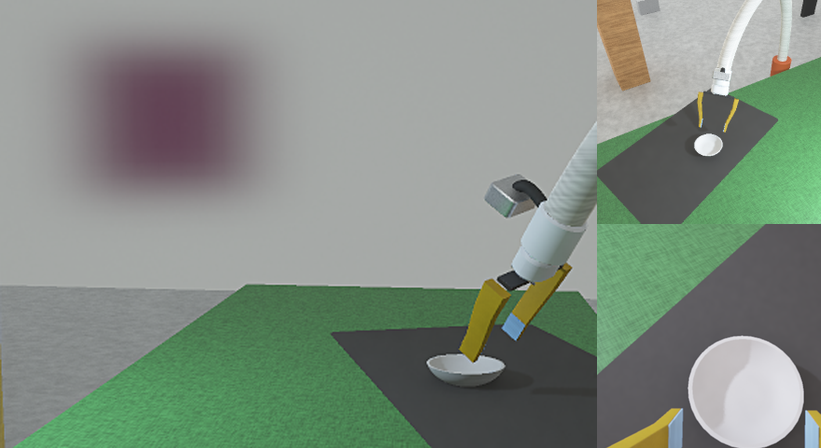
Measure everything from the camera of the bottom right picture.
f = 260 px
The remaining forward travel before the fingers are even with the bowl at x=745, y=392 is 3 in.
